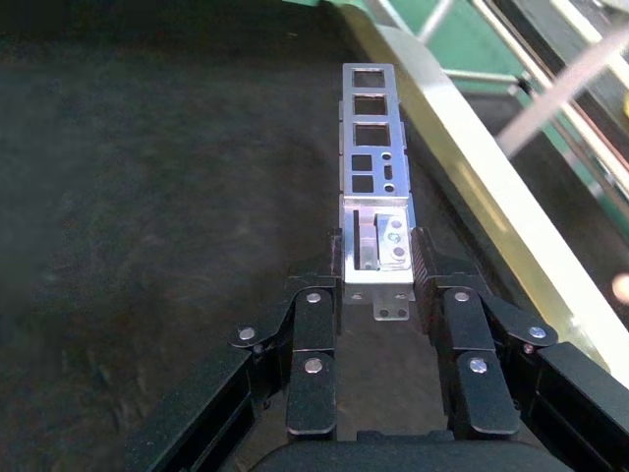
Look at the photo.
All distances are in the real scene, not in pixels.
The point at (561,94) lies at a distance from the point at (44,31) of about 64.9 cm.
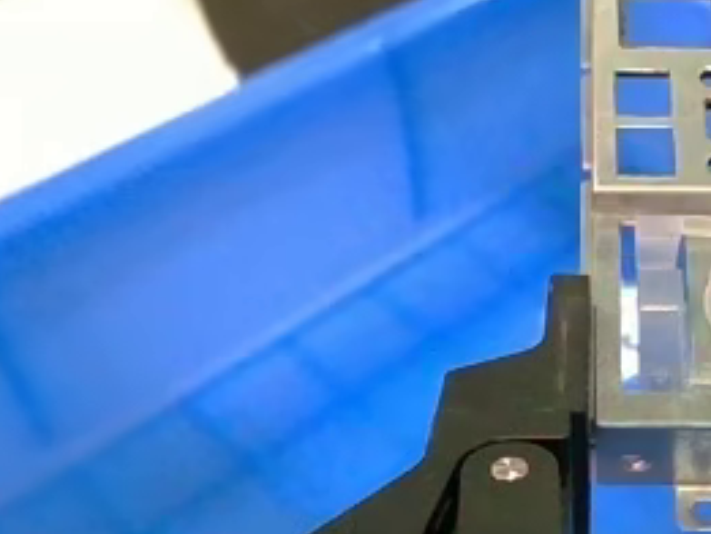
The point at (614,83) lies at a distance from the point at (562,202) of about 18.0 cm.
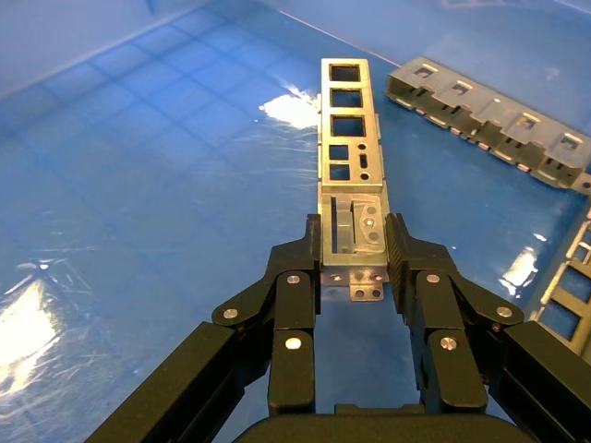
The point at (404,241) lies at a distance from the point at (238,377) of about 7.2 cm.
